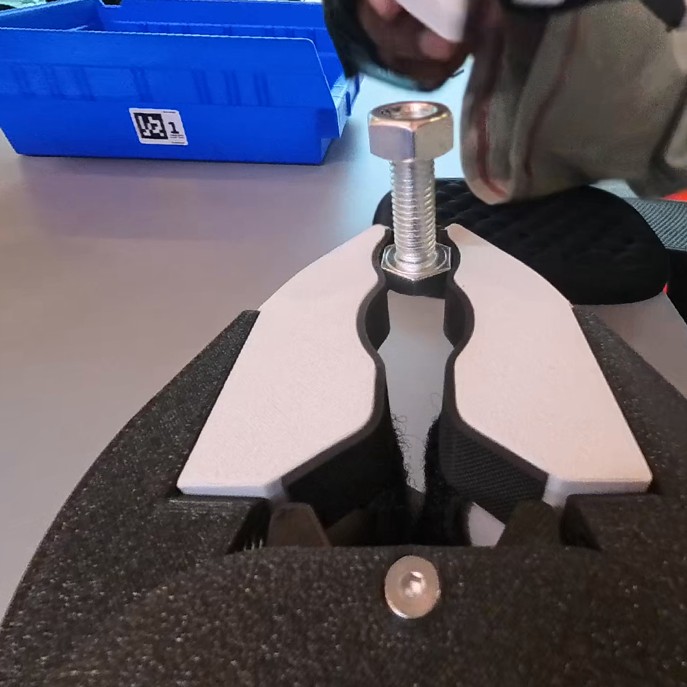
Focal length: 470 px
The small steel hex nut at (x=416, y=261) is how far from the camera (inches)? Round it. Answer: Roughly 4 inches from the viewpoint.
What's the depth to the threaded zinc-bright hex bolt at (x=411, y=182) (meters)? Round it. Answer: Roughly 0.09 meters from the viewpoint.
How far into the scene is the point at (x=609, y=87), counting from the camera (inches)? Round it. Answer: Somewhere near 9 inches.
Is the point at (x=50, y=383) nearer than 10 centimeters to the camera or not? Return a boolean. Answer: false
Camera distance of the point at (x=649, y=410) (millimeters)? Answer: It's roughly 70 millimeters from the lens.
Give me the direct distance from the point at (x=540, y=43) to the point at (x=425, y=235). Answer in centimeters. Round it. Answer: About 17 centimeters.
